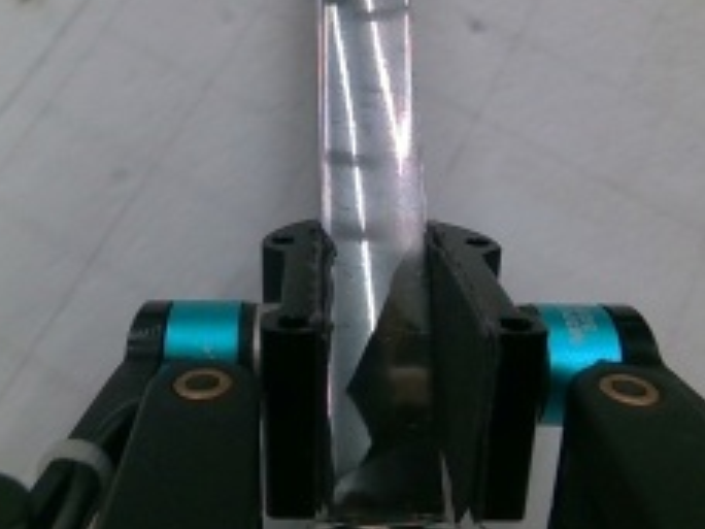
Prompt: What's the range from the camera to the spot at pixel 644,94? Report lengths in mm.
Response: 134 mm

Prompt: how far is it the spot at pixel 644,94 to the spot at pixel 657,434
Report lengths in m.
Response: 0.091 m

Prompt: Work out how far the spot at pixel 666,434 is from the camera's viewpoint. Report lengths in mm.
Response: 64 mm

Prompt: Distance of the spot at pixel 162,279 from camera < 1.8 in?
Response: no

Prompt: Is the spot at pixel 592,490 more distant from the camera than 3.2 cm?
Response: yes

